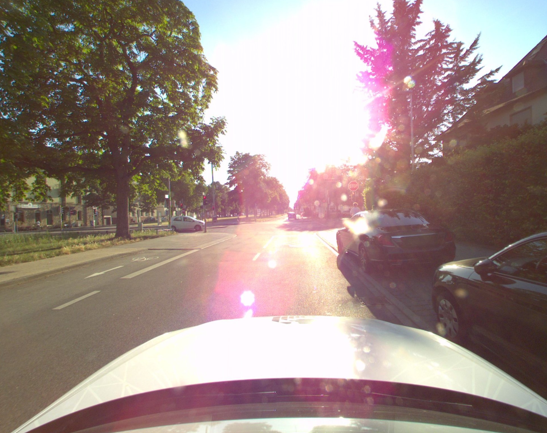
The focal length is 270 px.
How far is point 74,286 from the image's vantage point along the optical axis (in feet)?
19.1

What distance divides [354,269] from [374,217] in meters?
1.44

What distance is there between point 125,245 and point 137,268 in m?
6.21

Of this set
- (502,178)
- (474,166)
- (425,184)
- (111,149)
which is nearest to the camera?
(502,178)

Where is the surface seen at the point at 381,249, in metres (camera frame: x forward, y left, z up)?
(5.77, -2.35, -0.71)

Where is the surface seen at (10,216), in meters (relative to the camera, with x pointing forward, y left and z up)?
(48.60, 43.49, 0.08)

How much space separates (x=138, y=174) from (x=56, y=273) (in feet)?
31.0

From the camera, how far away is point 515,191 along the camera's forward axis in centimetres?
668

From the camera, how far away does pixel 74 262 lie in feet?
26.6

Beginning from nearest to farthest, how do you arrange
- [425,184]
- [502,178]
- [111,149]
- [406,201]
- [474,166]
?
[502,178] < [474,166] < [425,184] < [406,201] < [111,149]

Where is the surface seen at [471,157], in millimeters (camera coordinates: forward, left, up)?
(8048, -6156, 1807)

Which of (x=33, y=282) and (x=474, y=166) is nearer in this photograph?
(x=33, y=282)

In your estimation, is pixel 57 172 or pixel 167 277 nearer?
pixel 167 277

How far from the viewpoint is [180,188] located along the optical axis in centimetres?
7344

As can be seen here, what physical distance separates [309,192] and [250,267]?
52.0 meters

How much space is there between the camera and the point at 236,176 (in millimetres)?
52683

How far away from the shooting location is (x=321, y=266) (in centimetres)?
739

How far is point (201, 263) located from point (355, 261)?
4.46 metres

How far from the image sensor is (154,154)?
15.7 metres

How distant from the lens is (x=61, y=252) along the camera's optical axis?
10.5 metres

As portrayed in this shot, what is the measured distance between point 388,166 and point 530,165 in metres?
12.4

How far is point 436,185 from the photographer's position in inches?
414

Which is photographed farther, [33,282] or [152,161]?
[152,161]
